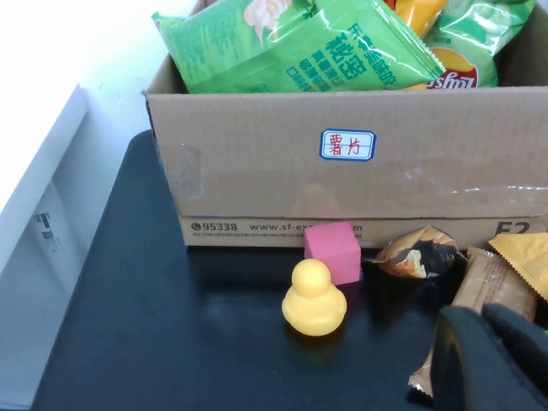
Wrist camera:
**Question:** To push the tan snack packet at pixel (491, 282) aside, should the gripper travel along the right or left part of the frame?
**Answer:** right

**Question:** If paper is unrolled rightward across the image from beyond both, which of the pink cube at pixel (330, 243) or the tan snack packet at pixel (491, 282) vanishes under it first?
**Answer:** the pink cube

